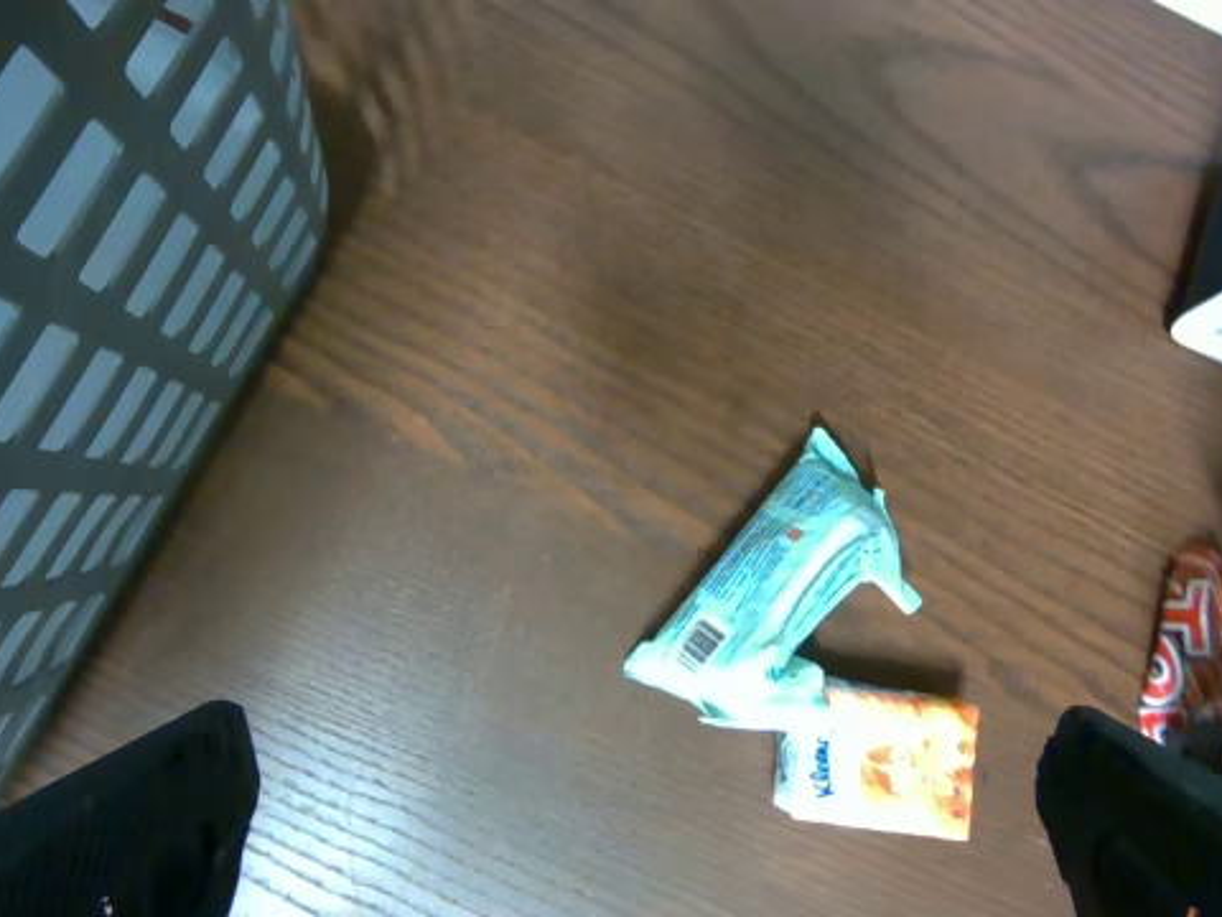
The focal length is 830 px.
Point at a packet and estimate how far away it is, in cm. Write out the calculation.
Position in the image: (815, 546)
Endpoints: (701, 720), (883, 497)
Size in the image = sqrt((883 - 701)^2 + (720 - 497)^2) = 288 px
True size ≈ 11.4 cm
Distance from the camera = focal length * true size / size in the image = 830 * 11.4 / 288 = 32.9 cm
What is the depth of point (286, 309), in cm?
32.3
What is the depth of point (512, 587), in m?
0.337
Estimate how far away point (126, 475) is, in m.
0.234
